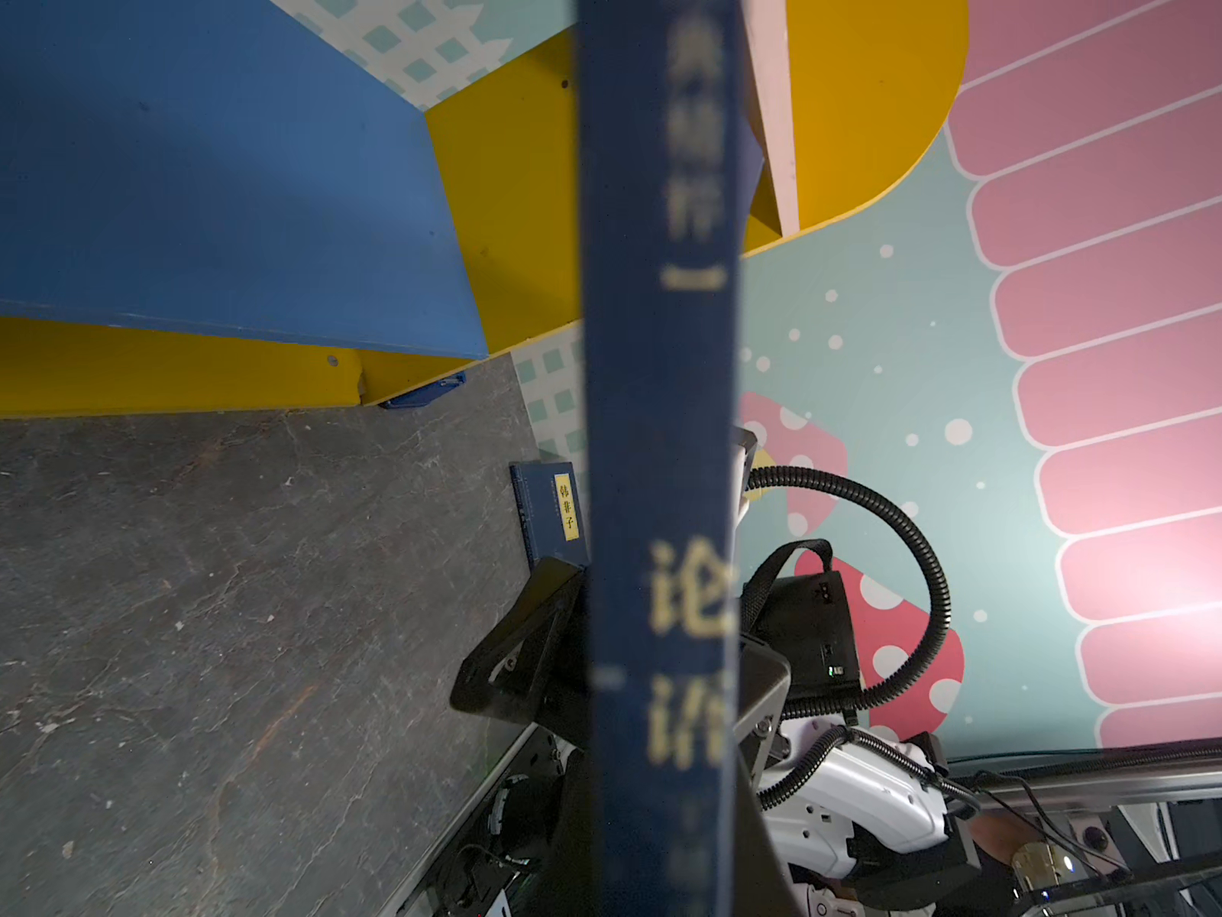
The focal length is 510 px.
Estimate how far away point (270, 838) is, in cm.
32.2
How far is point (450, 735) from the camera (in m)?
0.473
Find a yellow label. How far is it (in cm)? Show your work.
Location: (563, 479)
Opposite edges: (561, 474), (572, 540)
Apparent span = √((572 − 561)² + (540 − 474)²) = 67 px
True span ≈ 9.3 cm
Distance = focal length × true span ÷ apparent span = 510 × 9.3 ÷ 67 = 70.8 cm
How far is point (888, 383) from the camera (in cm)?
64.9
